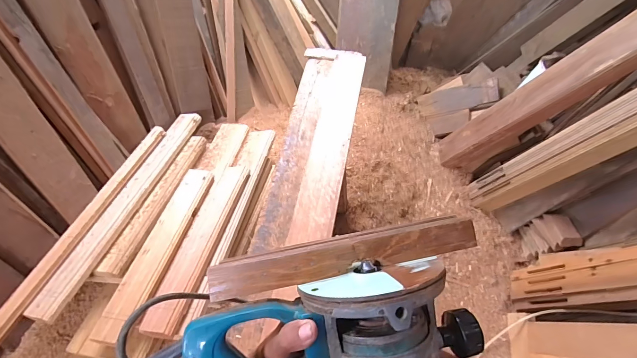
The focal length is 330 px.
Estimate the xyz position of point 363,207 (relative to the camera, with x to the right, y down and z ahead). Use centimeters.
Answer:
(19.8, 12.5, 143.4)

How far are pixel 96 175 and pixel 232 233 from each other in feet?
1.446

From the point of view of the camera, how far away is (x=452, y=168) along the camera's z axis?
151.2cm

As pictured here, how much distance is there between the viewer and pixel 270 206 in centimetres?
87.1

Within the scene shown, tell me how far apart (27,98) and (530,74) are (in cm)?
172.5

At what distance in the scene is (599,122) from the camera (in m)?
1.024

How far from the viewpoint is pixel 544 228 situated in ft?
4.340

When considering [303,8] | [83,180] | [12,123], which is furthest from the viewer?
[303,8]

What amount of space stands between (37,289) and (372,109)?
139.0 centimetres

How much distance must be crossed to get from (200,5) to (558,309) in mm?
1627

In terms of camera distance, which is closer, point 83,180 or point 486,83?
point 83,180

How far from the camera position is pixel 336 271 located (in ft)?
1.153

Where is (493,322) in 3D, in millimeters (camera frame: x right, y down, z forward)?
(644, 529, 1206)

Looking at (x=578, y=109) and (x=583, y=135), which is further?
(x=578, y=109)

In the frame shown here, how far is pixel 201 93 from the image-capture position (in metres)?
1.194

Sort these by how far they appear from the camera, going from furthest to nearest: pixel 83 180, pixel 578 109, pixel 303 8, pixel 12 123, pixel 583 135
pixel 303 8, pixel 578 109, pixel 583 135, pixel 83 180, pixel 12 123

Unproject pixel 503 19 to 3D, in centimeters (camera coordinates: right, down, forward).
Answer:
(88.5, -76.3, 156.3)

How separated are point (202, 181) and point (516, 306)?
1.232 metres

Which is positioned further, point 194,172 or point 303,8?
point 303,8

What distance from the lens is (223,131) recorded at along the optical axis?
1185 mm

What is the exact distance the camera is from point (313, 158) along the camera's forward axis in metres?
0.901

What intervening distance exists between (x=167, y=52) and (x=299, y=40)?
58.6 centimetres

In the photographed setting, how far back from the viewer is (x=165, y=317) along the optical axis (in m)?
0.731
